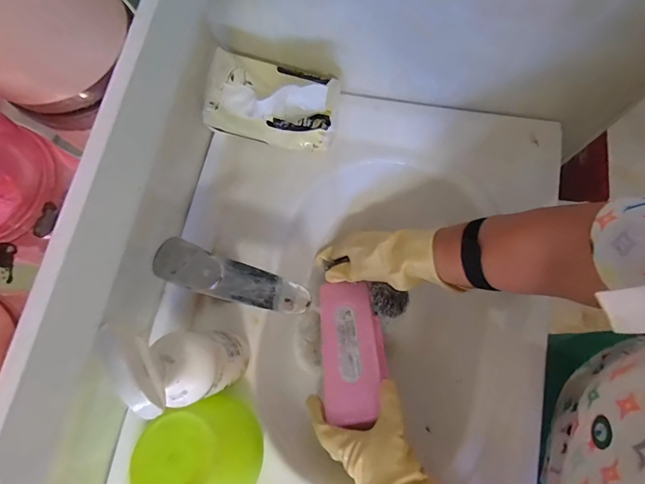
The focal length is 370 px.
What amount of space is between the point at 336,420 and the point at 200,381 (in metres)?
0.185

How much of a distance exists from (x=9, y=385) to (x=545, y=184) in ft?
1.765

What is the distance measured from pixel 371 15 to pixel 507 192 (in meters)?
0.280

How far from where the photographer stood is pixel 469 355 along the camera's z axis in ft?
1.594

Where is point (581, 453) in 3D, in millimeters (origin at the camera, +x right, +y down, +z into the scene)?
(174, 142, 238)

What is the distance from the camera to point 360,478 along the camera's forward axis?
0.386 m

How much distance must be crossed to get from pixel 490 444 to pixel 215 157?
0.504m

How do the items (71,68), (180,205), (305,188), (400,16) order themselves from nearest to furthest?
(71,68) → (400,16) → (180,205) → (305,188)

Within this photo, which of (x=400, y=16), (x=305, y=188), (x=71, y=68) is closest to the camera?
(x=71, y=68)

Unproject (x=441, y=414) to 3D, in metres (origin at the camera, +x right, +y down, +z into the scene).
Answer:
(0.158, 0.227, 0.481)

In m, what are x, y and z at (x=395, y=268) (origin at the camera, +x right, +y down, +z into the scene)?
(0.090, 0.032, 0.451)

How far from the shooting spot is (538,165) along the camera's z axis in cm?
47.5

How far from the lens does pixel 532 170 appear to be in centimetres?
47.7

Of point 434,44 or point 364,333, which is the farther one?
point 364,333

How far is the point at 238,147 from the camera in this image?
531 millimetres

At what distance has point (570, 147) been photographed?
49.5 cm

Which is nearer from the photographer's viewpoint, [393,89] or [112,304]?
[112,304]

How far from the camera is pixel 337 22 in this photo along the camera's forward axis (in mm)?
426

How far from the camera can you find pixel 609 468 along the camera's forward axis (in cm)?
20.8

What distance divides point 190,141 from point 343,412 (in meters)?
0.391

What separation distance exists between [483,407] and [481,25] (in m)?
0.434

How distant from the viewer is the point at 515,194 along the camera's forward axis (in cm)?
48.3

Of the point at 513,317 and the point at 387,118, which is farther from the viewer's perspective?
the point at 387,118
